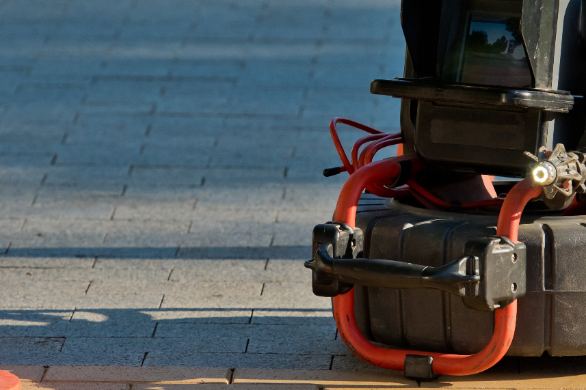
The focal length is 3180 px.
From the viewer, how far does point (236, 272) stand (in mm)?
10693

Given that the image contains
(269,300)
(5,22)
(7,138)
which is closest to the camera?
(269,300)

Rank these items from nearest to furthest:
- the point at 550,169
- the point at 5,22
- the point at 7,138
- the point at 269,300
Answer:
the point at 550,169 → the point at 269,300 → the point at 7,138 → the point at 5,22

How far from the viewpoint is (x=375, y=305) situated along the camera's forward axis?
8.90 m

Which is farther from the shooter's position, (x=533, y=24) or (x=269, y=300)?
(x=269, y=300)

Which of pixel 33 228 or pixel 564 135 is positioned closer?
pixel 564 135

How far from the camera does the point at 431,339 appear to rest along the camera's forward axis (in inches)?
345

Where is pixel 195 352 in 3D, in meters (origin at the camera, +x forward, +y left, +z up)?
(9.25, 0.28, -0.46)

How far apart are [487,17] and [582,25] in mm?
256

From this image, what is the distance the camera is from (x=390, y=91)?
8566 mm

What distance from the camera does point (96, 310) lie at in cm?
996

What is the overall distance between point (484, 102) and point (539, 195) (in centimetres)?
29

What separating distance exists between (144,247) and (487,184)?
2019 millimetres

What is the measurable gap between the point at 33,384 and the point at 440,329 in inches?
44.1

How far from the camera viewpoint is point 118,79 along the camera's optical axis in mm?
15585

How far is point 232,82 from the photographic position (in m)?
15.5

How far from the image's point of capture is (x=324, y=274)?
8.46 metres

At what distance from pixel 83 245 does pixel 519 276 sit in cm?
320

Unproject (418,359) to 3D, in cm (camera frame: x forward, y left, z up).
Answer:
(862, -34, -45)

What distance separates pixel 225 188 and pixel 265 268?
1.80m

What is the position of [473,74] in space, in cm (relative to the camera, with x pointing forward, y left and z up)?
(857, -49, 33)

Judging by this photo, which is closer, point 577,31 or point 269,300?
point 577,31

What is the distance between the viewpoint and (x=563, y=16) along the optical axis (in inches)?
330
